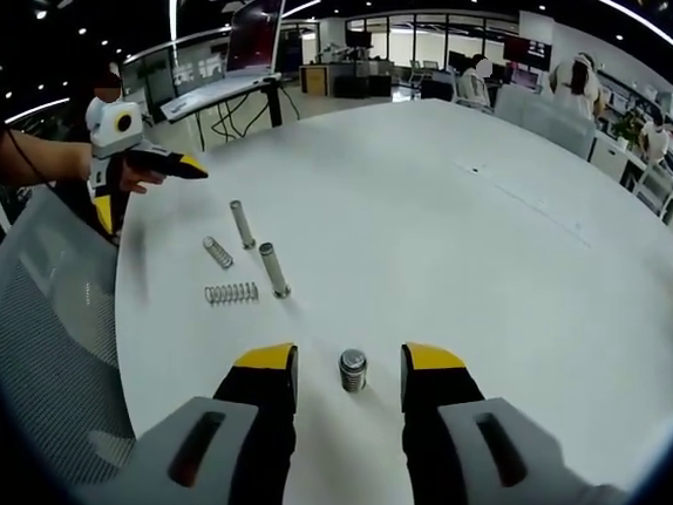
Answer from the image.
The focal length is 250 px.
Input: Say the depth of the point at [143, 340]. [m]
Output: About 0.18 m from the camera.
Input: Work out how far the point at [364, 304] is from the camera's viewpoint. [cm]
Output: Roughly 21 cm.
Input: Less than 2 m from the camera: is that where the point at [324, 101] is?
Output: No
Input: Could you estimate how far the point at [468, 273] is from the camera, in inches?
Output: 9 in, roughly.
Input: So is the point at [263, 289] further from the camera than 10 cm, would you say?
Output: Yes
